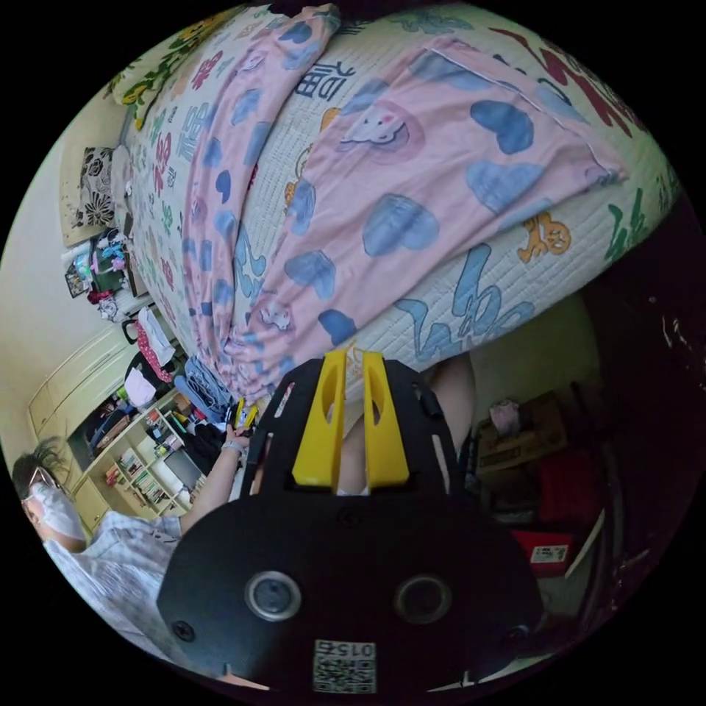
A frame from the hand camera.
The depth at point (x=286, y=501) is 47 millimeters.
Along the camera's viewing axis, point (x=304, y=399) is 86 millimeters out.
Between point (x=419, y=485) and point (x=174, y=400), the one lying at greater depth is point (x=174, y=400).
Between point (x=393, y=385) and point (x=397, y=435), the one more in the foreground is point (x=397, y=435).
Point (x=419, y=485) and point (x=269, y=422) are 60 millimeters apart.
As the crow flies, point (x=174, y=400) to point (x=397, y=435) is 2620 millimeters.
The distance separating point (x=304, y=399) and point (x=286, y=501) is roughly 44 millimeters.
